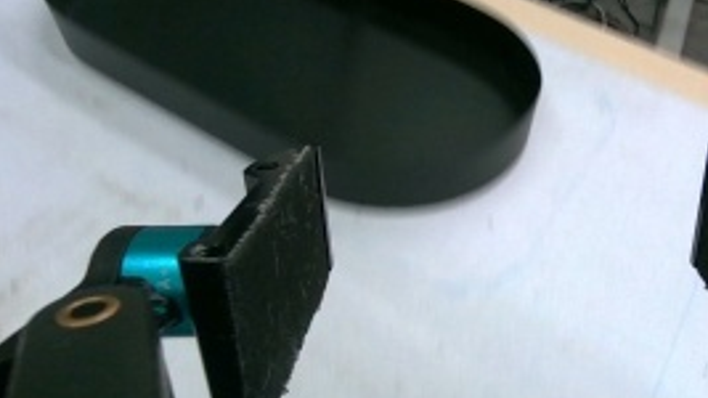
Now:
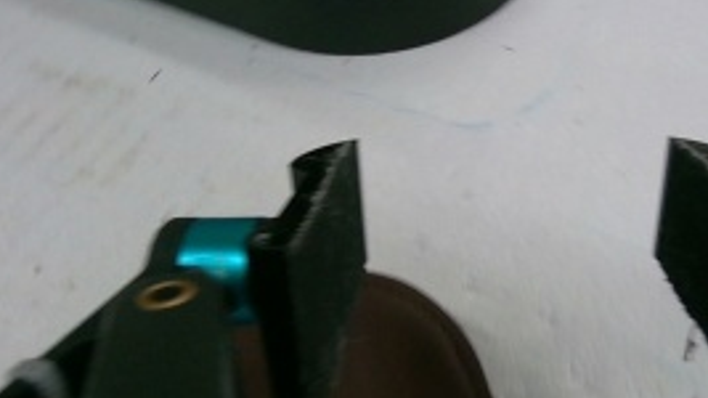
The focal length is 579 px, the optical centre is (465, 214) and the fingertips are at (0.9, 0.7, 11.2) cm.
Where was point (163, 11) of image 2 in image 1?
[212, 145]
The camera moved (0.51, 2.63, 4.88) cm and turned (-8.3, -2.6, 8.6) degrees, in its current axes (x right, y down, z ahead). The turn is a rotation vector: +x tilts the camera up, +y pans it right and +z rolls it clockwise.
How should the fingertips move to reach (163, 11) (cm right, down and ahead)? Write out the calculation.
Match in image 1: (212, 145)
Lens distortion: small
Without the rotation = (212, 145) rotated by (8.3, 2.6, -8.6) degrees = (223, 98)
Disparity in y = 98 - 11 = 87 px
Pixels from centre = 98 - 214 = -116 px
Depth = (focal length * move down - pixels from centre * move ahead) / disparity = (579 * 2.63 - (-116) * 4.88) / 87 = (1522.77 - (-566.08)) / 87 = 2088.85 / 87 = 24.0 cm
Right of the camera ~ -12.7 cm
Down from the camera ~ -8.5 cm
From the fingertips = (right, down, depth) - fingertips = (-12.7, -8.5, 24.0) - (0.9, 0.7, 11.2) = (-13.6, -9.2, 12.8) cm
Between the fingers? no
